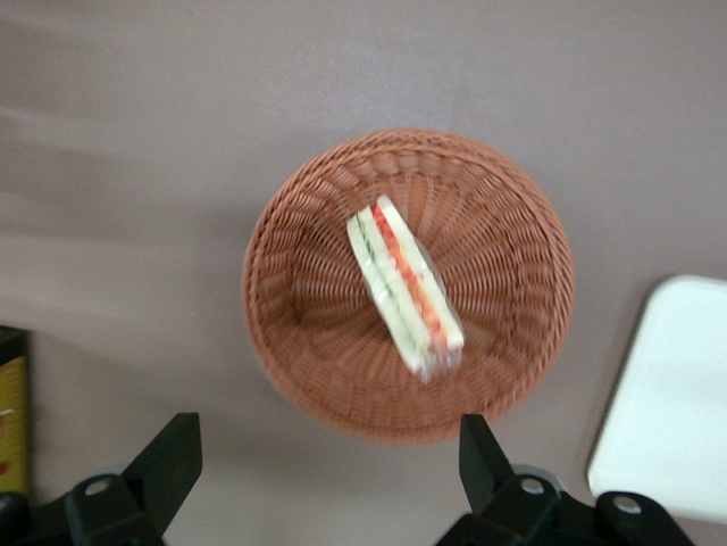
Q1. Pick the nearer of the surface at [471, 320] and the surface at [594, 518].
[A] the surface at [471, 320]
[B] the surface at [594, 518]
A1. B

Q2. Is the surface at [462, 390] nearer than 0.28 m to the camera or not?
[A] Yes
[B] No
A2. B

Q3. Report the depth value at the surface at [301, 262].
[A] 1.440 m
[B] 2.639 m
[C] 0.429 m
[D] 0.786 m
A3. C

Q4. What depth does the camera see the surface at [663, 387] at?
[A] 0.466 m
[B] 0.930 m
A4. A

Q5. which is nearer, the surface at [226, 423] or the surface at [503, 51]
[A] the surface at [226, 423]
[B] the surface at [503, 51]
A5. B

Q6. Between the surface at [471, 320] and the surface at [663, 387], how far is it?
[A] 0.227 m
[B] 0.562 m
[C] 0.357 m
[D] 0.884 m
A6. A

